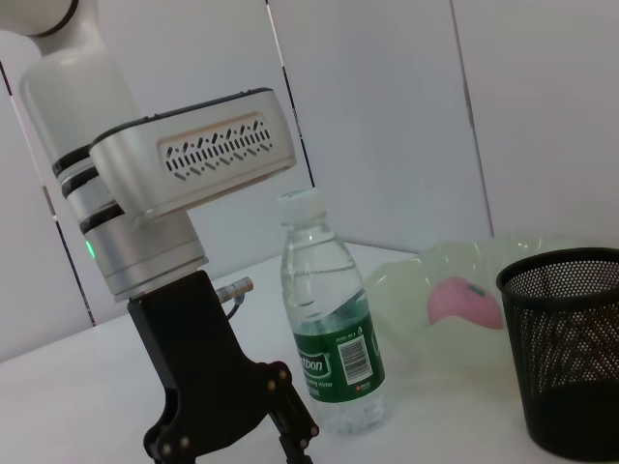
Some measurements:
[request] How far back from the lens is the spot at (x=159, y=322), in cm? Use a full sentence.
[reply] Along the camera's viewing axis, the spot at (x=159, y=322) is 30.5 centimeters out.
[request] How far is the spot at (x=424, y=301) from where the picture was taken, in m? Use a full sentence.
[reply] From the viewpoint of this photo, the spot at (x=424, y=301) is 0.589 meters away.
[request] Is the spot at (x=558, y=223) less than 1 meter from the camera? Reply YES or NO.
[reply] YES.
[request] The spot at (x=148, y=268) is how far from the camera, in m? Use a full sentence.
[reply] The depth of the spot at (x=148, y=268) is 0.306 meters.
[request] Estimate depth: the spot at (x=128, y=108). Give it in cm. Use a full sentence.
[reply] The spot at (x=128, y=108) lies at roughly 32.5 centimeters from the camera.
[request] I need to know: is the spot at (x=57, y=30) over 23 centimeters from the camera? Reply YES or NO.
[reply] YES.
